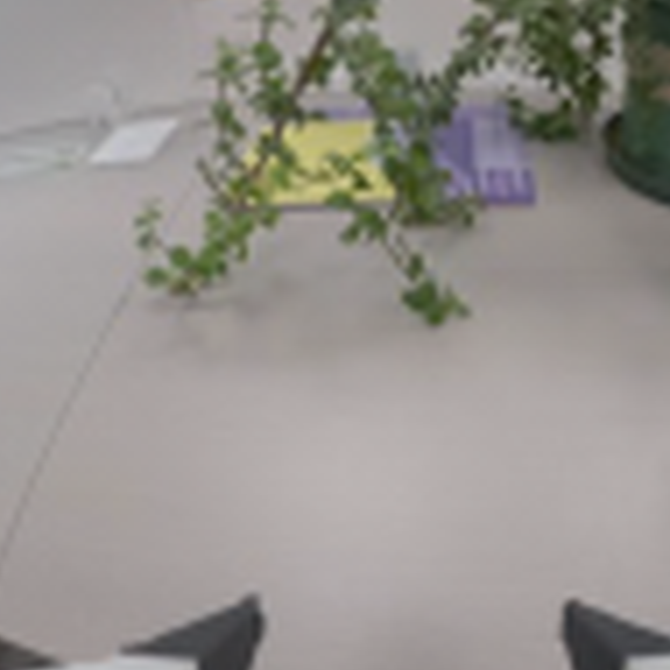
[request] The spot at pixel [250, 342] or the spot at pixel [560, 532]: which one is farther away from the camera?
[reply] The spot at pixel [250, 342].
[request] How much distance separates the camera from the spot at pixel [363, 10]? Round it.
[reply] 13 inches.
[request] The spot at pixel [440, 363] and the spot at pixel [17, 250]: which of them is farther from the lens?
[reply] The spot at pixel [17, 250].
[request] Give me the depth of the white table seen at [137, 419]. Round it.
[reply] 14 inches.
